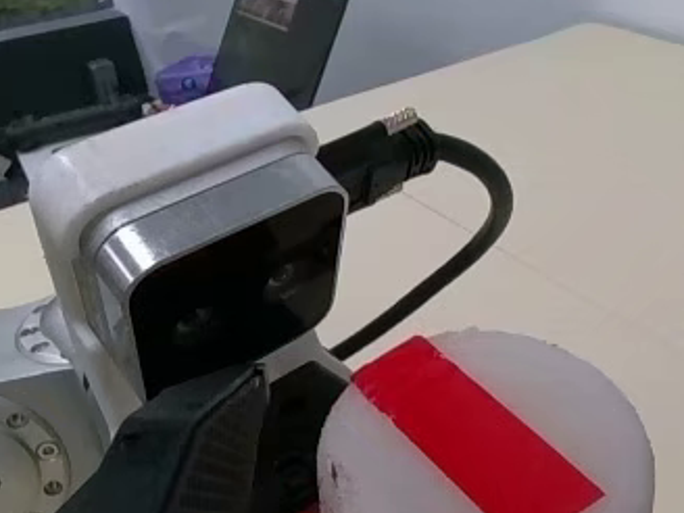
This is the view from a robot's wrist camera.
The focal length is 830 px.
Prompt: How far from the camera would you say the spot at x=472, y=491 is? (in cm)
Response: Approximately 9 cm

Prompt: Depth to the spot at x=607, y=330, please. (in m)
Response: Approximately 0.42 m

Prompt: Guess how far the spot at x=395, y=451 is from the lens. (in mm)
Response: Approximately 96 mm

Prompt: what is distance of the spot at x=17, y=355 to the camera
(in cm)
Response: Approximately 20 cm

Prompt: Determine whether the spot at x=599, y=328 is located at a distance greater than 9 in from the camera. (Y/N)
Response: Y

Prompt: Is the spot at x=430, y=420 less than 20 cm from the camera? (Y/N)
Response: Y

